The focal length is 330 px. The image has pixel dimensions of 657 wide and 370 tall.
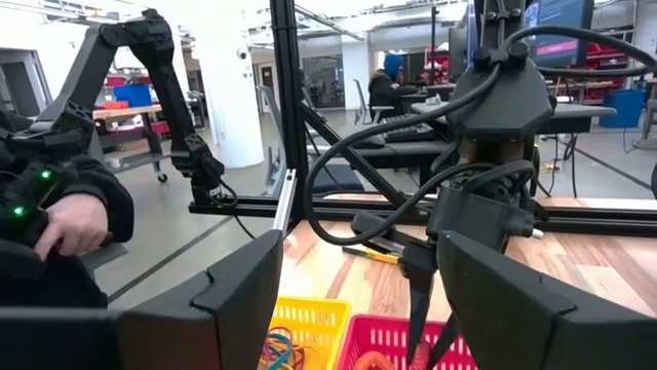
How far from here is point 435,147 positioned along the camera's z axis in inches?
38.16

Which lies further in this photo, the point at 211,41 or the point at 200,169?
the point at 211,41

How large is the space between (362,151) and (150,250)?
82.59 inches

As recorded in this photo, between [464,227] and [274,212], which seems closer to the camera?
[464,227]

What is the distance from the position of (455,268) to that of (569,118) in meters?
1.067

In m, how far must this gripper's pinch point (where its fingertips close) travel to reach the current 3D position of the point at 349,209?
0.583

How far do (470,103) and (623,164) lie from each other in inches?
175.40

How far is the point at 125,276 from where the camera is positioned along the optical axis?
2104 mm

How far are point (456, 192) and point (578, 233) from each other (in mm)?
467

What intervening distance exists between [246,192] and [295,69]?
2.879 metres

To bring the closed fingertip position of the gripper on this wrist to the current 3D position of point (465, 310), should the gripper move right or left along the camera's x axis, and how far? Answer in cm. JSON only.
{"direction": "right", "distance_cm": 2.6}

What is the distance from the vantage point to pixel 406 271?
279mm

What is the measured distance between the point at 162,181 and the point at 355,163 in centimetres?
399.5

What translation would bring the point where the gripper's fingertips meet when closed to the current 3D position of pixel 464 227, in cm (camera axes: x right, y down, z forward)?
(8.0, 0.9, 11.2)

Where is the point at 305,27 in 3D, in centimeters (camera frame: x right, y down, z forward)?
(-30.8, -209.9, 439.6)

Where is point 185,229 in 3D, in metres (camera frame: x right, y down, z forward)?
(-1.191, 0.360, 2.764)

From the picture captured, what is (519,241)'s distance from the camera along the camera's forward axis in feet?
1.774

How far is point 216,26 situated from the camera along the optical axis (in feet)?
11.742

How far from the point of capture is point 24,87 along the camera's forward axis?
14.711 feet

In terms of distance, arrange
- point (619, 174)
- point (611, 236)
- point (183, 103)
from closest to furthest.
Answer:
point (611, 236) < point (183, 103) < point (619, 174)

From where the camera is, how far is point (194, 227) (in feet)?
9.184

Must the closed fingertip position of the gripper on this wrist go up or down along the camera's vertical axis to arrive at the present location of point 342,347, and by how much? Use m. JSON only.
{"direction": "down", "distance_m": 0.116}

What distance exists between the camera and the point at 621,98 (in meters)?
4.663

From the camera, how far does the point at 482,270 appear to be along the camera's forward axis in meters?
0.079

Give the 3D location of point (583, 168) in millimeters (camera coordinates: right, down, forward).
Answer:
(2681, -192, 3480)

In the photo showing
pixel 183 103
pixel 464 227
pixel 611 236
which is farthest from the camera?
pixel 183 103
